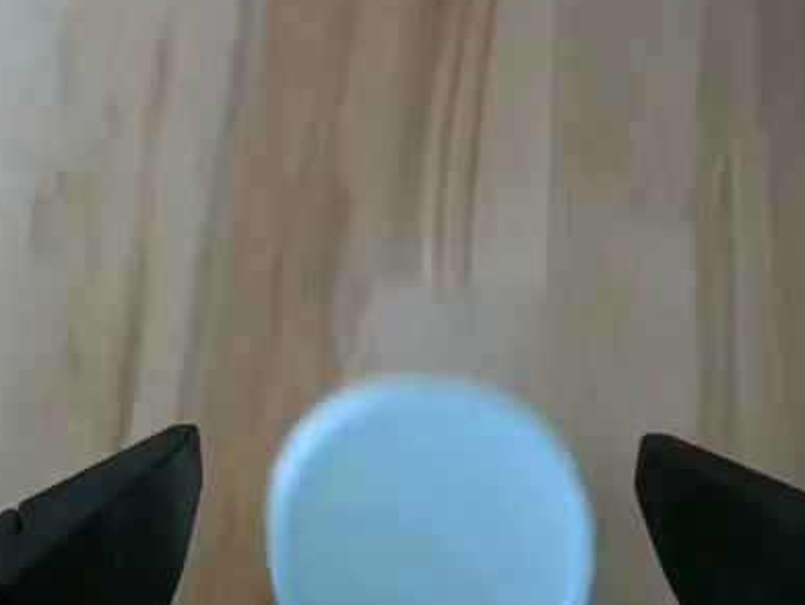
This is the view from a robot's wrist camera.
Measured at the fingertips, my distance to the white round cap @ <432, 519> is 3.6 centimetres.
